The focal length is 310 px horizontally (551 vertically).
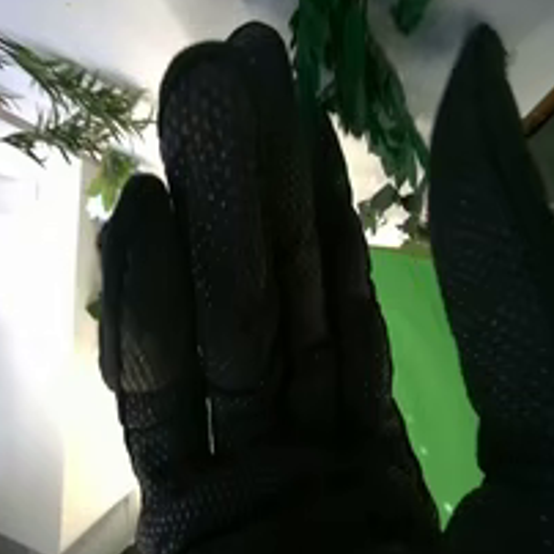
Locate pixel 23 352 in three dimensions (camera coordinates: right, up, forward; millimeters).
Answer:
(-2232, -374, 2718)

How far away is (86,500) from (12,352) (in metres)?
0.990

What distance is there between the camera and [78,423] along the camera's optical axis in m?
2.764

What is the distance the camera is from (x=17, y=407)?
2.722 metres

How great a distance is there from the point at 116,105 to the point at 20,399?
3430 millimetres

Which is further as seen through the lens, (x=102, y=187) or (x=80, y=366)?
(x=80, y=366)

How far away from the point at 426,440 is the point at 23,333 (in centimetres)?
320.4

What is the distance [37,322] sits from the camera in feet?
8.870

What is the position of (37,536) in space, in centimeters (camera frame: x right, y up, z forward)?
(-210.2, -127.7, 269.2)

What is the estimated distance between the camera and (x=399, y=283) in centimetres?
121.9

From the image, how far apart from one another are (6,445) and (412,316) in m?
3.388

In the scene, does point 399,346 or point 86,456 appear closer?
point 399,346

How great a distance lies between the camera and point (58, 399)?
2.672 m

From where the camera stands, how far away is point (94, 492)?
9.824 feet

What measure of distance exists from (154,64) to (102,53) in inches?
0.85

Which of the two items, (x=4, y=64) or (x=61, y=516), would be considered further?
(x=61, y=516)

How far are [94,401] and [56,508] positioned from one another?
22.26 inches

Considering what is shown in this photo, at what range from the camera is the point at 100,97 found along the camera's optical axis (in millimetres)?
151

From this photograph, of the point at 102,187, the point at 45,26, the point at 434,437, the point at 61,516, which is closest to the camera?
the point at 45,26

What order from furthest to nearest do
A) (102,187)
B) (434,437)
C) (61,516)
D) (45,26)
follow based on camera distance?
(61,516), (434,437), (102,187), (45,26)

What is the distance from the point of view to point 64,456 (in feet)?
8.736

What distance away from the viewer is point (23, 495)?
271.1 centimetres

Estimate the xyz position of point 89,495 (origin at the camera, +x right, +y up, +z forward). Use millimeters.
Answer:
(-1794, -1172, 2934)
